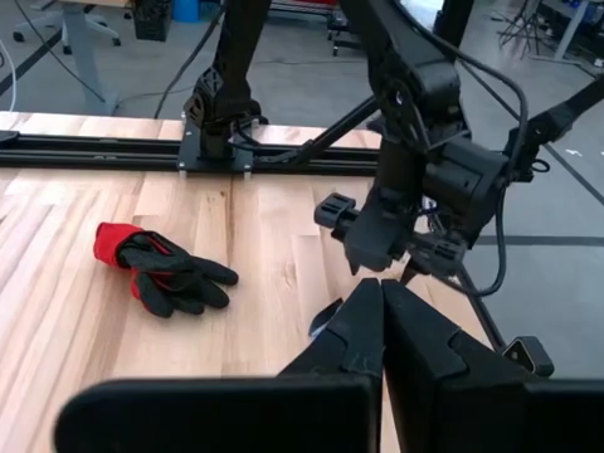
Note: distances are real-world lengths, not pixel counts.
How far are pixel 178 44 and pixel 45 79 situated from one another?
112.6cm

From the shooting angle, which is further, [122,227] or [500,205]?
[122,227]

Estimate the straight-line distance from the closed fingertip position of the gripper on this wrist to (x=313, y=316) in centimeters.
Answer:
42.2

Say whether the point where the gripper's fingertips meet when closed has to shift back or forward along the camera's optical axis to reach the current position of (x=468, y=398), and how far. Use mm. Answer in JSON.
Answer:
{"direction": "back", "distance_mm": 61}

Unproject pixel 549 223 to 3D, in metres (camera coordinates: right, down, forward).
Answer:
(1.396, -0.018, 2.157)

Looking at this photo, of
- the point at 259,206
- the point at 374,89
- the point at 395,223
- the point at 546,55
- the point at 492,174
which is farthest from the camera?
the point at 546,55

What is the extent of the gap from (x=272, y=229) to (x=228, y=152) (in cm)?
18.2

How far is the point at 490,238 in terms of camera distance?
2.007 metres

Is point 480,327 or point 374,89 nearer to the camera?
point 374,89

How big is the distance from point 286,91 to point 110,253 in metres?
2.836

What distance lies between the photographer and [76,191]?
663 millimetres

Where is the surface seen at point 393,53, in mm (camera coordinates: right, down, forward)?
(84, -158, 365)

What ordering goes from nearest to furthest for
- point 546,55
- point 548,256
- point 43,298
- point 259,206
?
point 43,298 < point 259,206 < point 548,256 < point 546,55

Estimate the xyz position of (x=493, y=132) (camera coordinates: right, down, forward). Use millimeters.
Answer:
(1458, -713, 2954)

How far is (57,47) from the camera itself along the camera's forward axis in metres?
3.157

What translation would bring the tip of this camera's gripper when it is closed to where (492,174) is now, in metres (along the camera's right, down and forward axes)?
(0.151, -0.067, 0.245)

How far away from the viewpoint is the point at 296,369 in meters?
0.062

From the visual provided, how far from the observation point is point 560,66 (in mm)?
4455

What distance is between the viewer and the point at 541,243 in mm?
2012

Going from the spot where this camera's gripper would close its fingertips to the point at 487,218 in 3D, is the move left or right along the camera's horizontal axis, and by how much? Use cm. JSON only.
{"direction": "right", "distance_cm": 16.5}

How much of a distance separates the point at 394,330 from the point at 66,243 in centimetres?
59.9

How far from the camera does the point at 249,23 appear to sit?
1.758ft

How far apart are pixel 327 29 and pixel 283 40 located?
0.688 metres

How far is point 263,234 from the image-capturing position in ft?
2.060

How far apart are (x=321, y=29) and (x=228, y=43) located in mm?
4323

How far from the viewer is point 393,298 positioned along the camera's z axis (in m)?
0.089

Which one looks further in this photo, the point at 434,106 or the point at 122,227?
the point at 122,227
